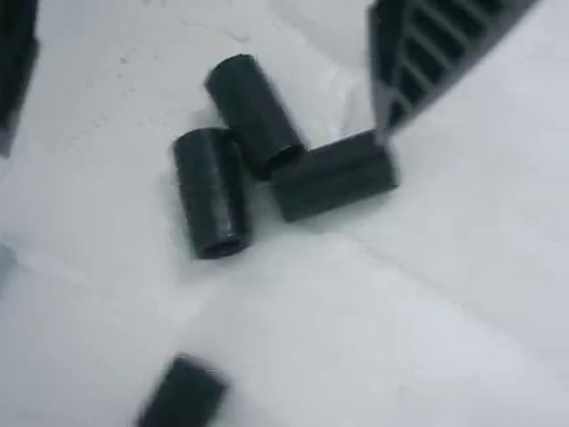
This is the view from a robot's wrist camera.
(1) From this vantage point, how far off is the surface at (284, 92), in cm?
Solution: 21.6 centimetres
(2) Give me the depth of the surface at (364, 120). Report lengths in cm.
Solution: 21.4 centimetres
(3) How far into the scene is the surface at (399, 147), counting from the camera, in cm?
Solution: 20.3 centimetres
(4) Estimate the distance between the camera and the surface at (343, 162). Report lengths in cm.
Solution: 18.6 centimetres
